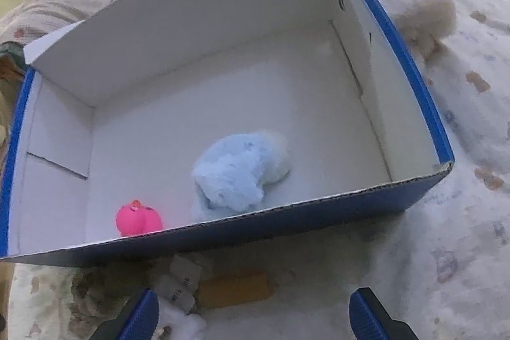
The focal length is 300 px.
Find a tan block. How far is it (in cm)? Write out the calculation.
Pixel: (234, 290)
Endpoints: (232, 275), (236, 305)
Span in pixels = √((236 − 232)² + (305 − 275)²) = 30 px
Real span ≈ 2.3 cm
Depth = focal length × real span / span in pixels = 300 × 2.3 / 30 = 23.0 cm
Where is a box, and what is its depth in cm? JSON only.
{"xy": [419, 91], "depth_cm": 11.9}
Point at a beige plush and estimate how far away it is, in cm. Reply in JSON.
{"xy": [428, 18], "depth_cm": 21.0}
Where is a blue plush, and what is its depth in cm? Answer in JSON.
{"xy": [241, 173], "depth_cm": 18.7}
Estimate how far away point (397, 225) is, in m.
0.209
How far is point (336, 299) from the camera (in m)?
0.203
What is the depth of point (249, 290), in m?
0.219
